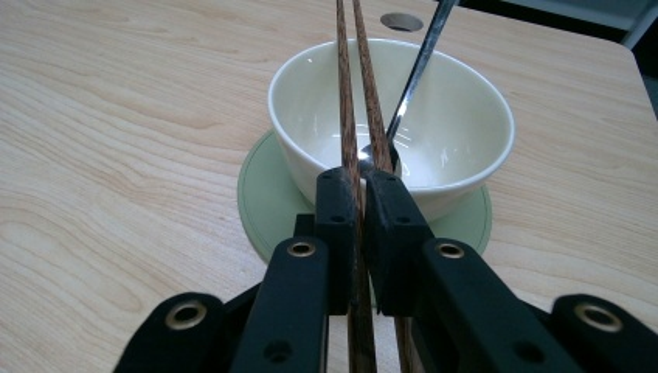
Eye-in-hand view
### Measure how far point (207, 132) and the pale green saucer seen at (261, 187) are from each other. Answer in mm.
Approximately 71 millimeters.

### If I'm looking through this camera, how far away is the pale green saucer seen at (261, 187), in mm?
211 millimeters from the camera.

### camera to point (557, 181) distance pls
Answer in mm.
Close to 236 millimeters.

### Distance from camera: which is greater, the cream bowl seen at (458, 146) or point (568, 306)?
The cream bowl seen at (458, 146), by depth.

